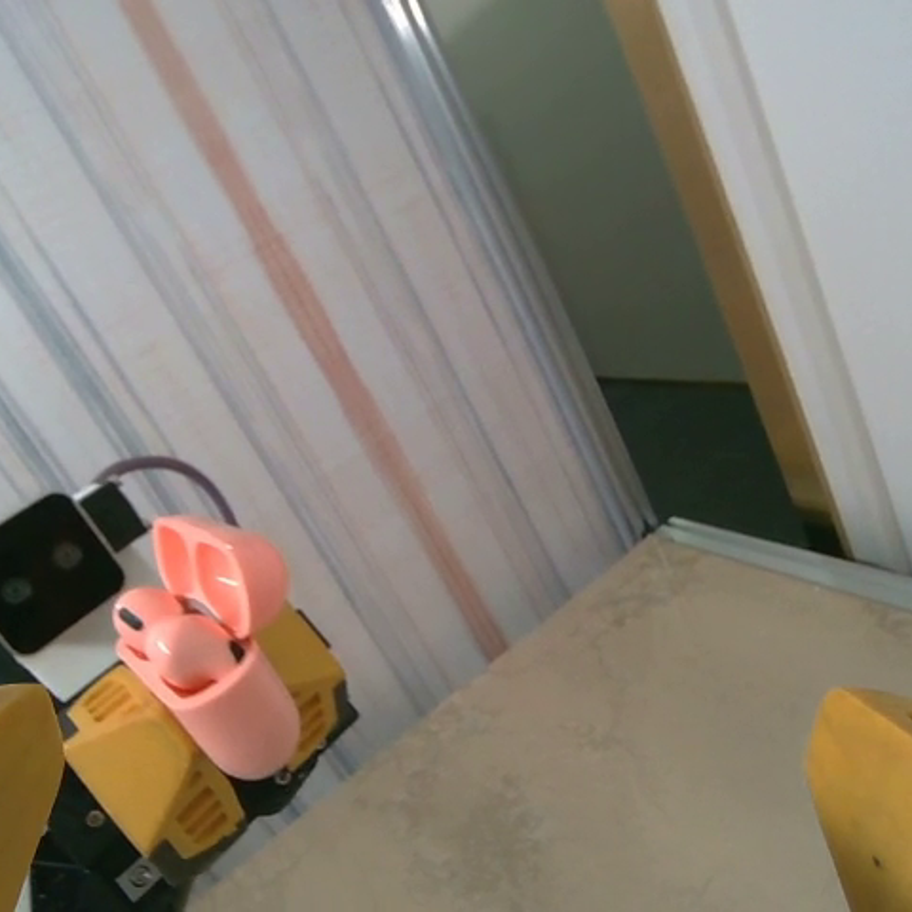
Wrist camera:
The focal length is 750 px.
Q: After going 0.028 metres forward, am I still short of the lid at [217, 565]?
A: Yep.
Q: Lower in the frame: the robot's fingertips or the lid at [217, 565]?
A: In the frame, the robot's fingertips appear lower than the lid at [217, 565].
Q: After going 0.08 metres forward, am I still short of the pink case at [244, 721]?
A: Nope.
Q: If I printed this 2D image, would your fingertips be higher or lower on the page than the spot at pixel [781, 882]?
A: In the 2D image, the fingertips appear higher than the spot at pixel [781, 882].
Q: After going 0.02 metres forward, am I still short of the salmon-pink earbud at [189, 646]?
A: Yep.
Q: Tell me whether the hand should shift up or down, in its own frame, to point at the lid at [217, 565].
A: In the end effector's frame, pointing straight at the lid at [217, 565] requires the gripper to move down.
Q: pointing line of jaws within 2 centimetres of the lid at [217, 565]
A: Nope.
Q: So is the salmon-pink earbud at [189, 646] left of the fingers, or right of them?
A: I'd say left.
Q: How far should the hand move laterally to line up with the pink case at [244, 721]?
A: About 3.9 centimetres to the left.
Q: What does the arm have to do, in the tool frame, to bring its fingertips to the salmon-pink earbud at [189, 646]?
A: Go 5.0 centimetres to the left, 3.3 centimetres down and 5.0 centimetres forward.
